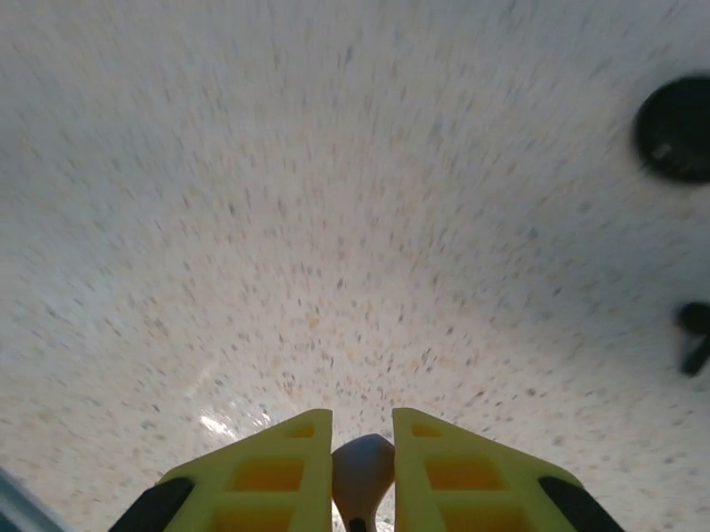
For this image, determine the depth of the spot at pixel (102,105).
25.7 cm
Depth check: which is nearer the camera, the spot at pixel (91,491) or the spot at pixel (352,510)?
The spot at pixel (352,510)
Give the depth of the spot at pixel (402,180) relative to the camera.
22.1 cm
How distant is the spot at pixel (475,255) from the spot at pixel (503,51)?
10.6 cm
